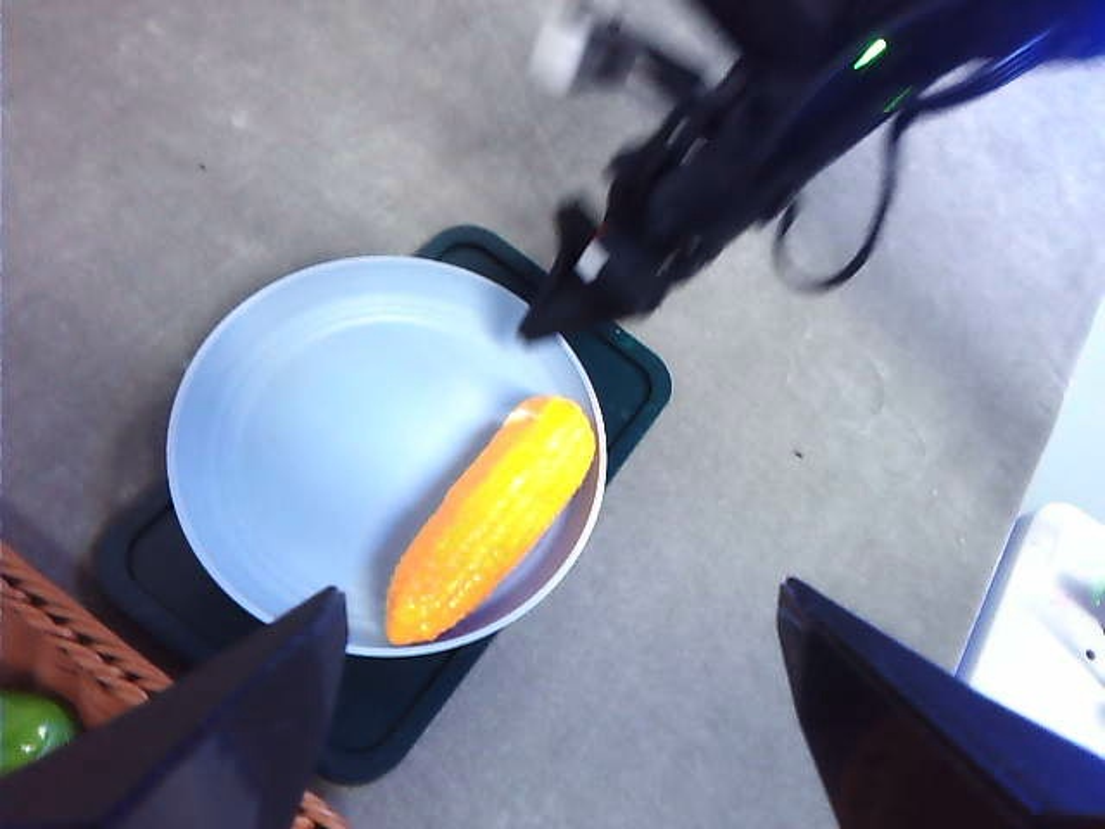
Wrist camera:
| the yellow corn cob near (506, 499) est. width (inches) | 1.8 |
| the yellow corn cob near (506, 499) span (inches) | 5.4 |
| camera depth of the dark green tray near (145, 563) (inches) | 13.9 |
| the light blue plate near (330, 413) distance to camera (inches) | 15.8 |
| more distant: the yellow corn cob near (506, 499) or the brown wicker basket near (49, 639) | yellow corn cob |
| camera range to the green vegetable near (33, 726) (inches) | 11.1 |
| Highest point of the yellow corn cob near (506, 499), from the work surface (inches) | 2.1 |
